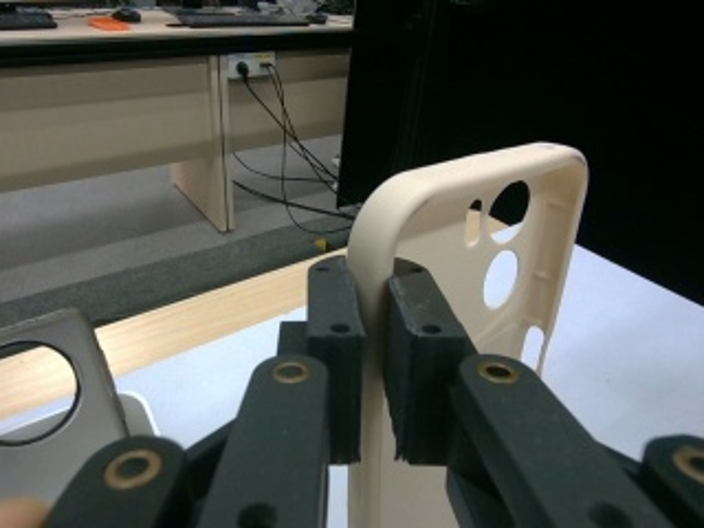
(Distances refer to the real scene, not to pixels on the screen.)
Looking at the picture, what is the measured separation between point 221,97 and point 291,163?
730 millimetres

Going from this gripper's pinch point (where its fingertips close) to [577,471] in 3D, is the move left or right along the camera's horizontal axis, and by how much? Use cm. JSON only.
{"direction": "right", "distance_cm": 2.1}

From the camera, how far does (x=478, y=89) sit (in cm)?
133.9

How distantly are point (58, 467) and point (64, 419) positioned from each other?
24 mm

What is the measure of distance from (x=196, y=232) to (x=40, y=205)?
0.727m

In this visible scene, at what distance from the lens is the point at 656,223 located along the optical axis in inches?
42.18

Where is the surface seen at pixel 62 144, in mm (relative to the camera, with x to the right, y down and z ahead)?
(-874, -363, 1387)

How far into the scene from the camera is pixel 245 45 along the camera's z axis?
1149 millimetres

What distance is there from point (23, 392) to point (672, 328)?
633mm

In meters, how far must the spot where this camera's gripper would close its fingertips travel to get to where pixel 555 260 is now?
0.122

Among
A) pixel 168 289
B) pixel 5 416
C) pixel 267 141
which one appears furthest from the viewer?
pixel 267 141

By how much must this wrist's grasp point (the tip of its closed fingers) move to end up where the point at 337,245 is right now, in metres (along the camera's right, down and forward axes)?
(-0.061, -0.080, 1.738)

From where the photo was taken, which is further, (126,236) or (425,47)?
(126,236)

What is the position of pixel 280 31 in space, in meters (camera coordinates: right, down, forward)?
(-0.183, -0.592, 1.205)

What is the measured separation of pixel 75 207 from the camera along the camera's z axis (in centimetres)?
197.1

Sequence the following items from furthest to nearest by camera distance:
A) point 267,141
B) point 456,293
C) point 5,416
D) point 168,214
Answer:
point 168,214, point 267,141, point 5,416, point 456,293

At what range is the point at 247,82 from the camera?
5.235 ft

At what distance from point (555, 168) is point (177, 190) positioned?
220.6cm

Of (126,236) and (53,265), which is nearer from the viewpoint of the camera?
(53,265)

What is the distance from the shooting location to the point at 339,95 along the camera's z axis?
6.034 feet

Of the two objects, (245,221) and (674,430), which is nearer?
(674,430)

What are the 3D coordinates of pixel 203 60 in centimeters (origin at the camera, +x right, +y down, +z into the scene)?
(-48.0, -65.6, 150.9)

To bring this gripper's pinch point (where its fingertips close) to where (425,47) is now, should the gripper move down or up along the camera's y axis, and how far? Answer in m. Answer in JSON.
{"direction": "up", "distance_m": 0.626}

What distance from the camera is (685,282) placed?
105.2cm

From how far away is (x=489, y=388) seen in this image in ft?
0.221

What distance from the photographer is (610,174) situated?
112.3 centimetres

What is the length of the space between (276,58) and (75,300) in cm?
103.7
